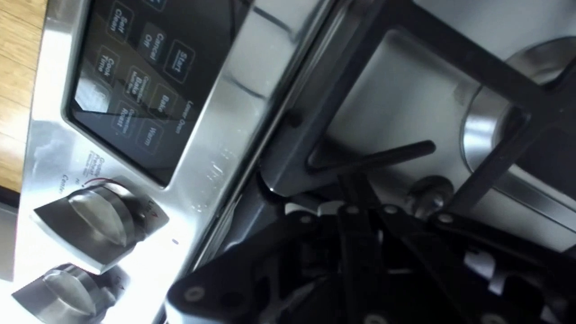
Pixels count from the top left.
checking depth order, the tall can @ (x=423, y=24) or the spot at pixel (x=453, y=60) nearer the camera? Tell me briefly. I can't tell, because I don't see any tall can.
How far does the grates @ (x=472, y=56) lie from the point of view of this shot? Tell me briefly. Depth: 0.149 m.
